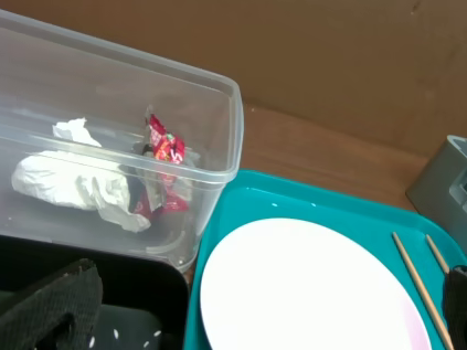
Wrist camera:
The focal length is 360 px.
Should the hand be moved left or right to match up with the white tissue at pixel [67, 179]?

left

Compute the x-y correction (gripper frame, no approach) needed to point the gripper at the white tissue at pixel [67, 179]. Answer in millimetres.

left 161, down 69

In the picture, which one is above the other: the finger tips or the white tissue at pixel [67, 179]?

the white tissue at pixel [67, 179]

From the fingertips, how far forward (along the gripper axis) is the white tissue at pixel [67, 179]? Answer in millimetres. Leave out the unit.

171

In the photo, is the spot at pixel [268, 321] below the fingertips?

yes

